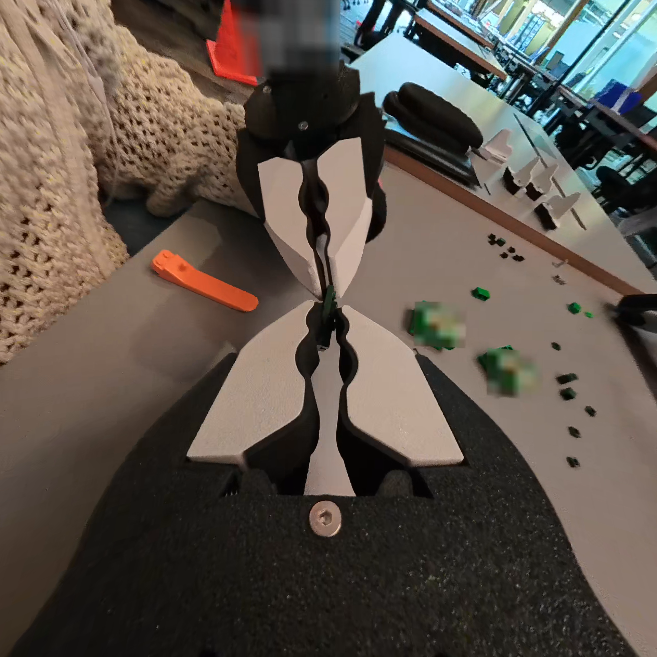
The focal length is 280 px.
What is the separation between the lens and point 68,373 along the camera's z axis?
143mm

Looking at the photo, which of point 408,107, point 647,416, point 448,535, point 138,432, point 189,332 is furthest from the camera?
point 408,107

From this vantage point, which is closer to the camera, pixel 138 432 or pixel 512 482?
pixel 512 482

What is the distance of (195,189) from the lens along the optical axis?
0.25 m

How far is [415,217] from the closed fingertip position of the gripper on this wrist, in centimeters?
29.1

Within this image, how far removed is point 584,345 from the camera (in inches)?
13.91

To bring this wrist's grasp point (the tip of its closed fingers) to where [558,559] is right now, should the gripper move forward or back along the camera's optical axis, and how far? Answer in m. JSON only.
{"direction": "back", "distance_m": 0.095}

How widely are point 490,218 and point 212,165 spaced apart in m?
0.44

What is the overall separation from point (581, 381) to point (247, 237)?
0.39 metres

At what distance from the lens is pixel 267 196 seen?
0.16 meters

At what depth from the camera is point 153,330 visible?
0.17m

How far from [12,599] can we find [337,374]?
0.17m

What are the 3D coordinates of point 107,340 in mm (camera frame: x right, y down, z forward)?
(-126, 7, 157)

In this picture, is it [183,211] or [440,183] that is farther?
[440,183]

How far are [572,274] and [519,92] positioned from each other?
6.42m

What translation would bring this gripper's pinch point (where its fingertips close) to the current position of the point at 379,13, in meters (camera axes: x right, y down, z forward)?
(0.427, -2.621, 2.161)

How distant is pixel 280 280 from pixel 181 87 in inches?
7.52

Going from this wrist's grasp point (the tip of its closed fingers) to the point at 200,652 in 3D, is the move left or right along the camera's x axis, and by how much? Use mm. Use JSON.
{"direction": "left", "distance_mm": 17}

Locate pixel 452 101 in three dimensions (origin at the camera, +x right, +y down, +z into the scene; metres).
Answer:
(0.354, -0.650, 0.789)

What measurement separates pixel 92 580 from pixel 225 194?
0.26 meters

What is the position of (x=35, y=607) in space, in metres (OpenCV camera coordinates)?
(-0.108, 0.103, 0.102)

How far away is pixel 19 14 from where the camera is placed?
0.11 meters

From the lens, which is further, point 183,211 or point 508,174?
point 508,174

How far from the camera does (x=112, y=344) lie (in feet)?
0.52

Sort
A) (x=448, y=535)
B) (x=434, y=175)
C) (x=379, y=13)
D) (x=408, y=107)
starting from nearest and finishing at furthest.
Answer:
(x=448, y=535), (x=434, y=175), (x=408, y=107), (x=379, y=13)

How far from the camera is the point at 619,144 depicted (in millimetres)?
2224

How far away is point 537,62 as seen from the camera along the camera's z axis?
4.60 metres
